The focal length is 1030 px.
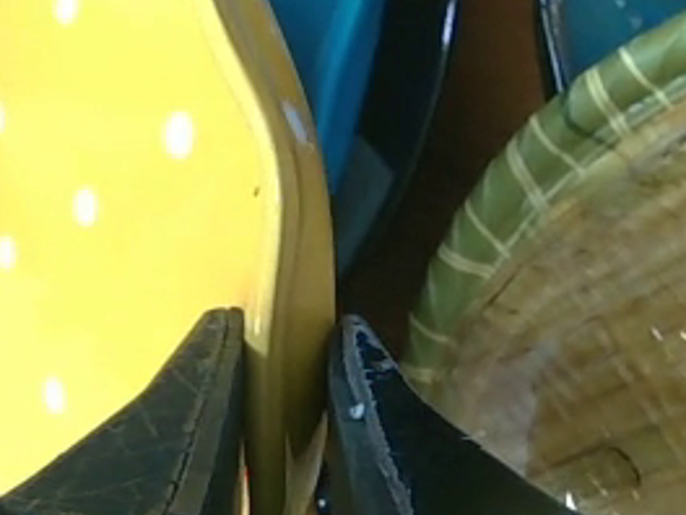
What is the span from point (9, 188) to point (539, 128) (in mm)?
105

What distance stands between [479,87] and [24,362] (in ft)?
0.392

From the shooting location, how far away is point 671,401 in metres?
0.184

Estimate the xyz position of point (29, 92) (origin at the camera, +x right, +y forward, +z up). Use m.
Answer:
(-0.062, 0.199, 0.033)

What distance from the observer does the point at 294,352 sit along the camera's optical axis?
13.2 centimetres

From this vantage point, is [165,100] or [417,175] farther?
[417,175]

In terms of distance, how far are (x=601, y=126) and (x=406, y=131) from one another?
37mm

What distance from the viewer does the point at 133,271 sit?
182 mm

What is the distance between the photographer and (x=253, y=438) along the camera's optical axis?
0.126 meters

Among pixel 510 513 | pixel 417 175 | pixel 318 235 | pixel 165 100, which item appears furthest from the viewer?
pixel 417 175

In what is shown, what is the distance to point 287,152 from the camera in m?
0.133

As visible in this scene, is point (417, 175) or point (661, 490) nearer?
point (661, 490)

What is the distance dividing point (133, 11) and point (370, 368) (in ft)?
0.301

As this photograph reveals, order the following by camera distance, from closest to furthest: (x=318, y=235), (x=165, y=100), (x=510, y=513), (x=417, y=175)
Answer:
(x=510, y=513) → (x=318, y=235) → (x=165, y=100) → (x=417, y=175)

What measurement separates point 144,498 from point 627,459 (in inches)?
5.00

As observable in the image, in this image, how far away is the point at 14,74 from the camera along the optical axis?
20.1cm

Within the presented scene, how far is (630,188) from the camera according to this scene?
17.7 centimetres

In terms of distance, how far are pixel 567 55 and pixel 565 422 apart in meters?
0.067

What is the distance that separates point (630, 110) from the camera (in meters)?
0.173

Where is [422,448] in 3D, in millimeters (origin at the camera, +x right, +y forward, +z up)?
(7, 96, -18)

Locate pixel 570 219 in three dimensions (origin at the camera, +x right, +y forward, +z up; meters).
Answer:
(0.040, 0.183, 0.007)

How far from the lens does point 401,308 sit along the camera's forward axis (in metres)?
0.258
